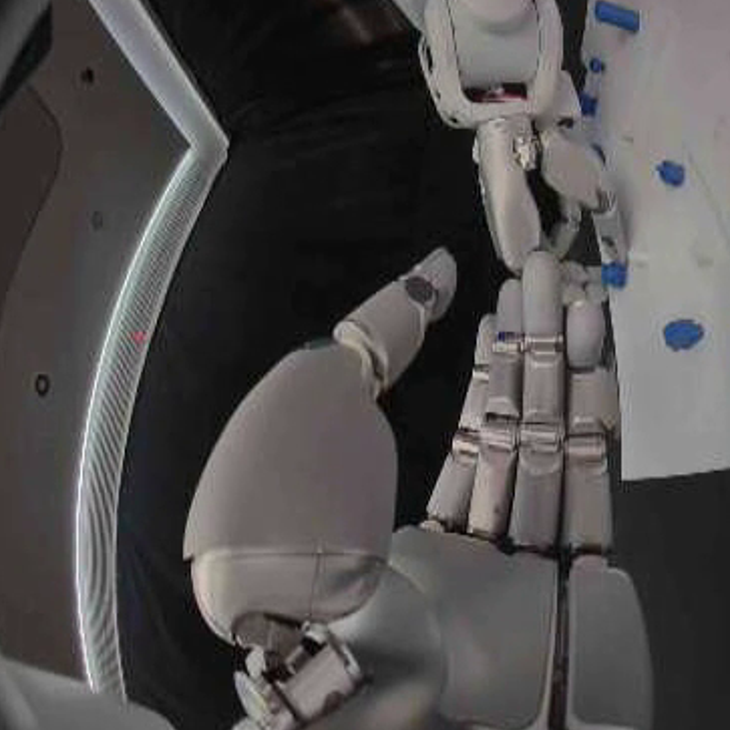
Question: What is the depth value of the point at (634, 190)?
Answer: 0.151 metres.

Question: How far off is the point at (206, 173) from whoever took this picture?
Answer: 1.384 metres.

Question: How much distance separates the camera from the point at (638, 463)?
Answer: 0.153 metres.

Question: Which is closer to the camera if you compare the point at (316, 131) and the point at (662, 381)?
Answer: The point at (662, 381).

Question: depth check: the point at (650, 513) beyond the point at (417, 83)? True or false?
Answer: False.

